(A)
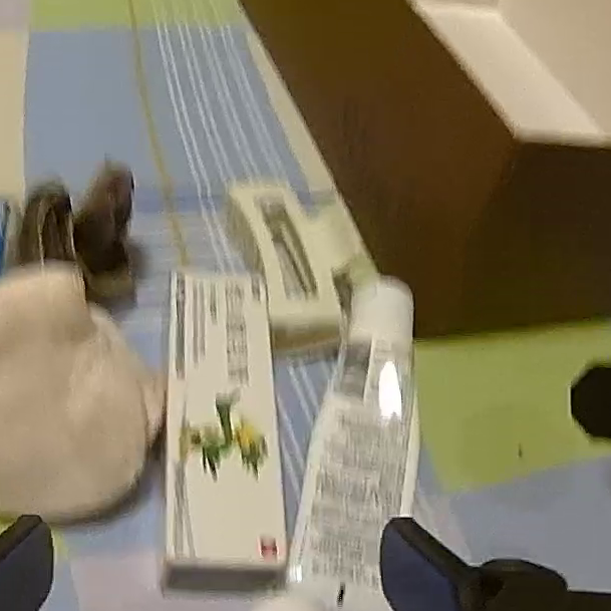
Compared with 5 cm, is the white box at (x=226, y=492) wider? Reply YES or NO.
NO
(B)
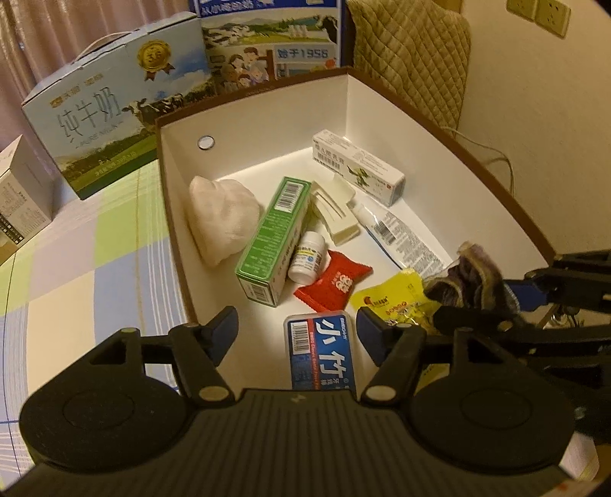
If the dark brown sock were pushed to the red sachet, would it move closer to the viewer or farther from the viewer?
Farther
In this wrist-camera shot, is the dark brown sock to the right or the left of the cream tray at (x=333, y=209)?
Right
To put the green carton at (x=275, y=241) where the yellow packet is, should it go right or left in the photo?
Right
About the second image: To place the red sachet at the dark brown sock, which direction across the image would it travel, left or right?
Right
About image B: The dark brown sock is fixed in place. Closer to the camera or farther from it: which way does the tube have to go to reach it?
Closer
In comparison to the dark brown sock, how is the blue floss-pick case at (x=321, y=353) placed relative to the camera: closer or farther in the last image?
Farther
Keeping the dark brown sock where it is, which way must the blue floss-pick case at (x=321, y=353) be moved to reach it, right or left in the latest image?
Right
